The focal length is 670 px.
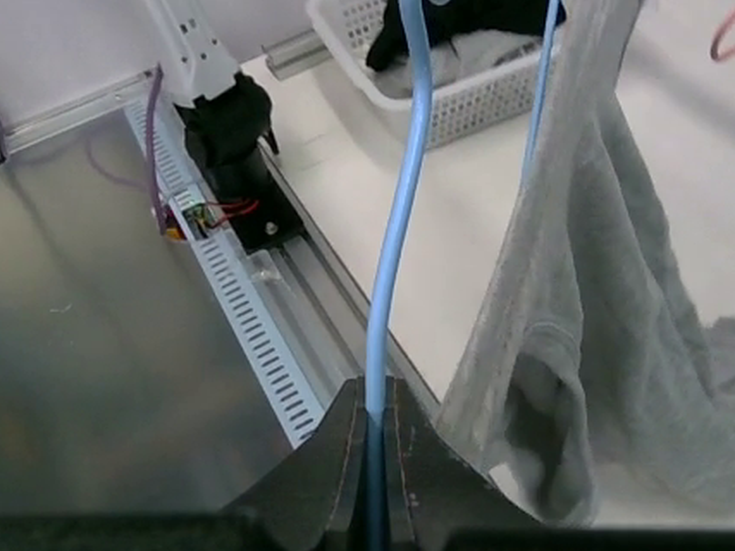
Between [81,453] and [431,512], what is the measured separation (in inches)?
24.00

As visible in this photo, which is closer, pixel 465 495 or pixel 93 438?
pixel 465 495

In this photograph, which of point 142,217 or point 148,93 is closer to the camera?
point 142,217

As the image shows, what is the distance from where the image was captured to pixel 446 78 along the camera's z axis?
2.453 ft

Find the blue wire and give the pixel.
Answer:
[396,214]

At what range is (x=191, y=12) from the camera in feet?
2.01

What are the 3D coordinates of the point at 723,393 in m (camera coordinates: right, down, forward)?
(0.295, 0.098, 0.542)

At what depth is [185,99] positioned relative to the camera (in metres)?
0.65

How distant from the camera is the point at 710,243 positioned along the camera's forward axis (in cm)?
66.2

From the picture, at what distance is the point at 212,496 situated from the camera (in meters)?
0.56

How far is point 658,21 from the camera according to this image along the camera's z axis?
2.946ft

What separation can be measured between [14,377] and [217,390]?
216mm

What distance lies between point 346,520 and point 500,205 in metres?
0.68

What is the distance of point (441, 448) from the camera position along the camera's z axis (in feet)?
0.32

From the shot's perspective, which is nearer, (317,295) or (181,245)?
(317,295)

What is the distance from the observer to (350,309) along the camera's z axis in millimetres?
665

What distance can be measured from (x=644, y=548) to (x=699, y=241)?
0.71m

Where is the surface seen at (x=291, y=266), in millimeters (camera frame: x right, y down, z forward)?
(-79, -9, 710)
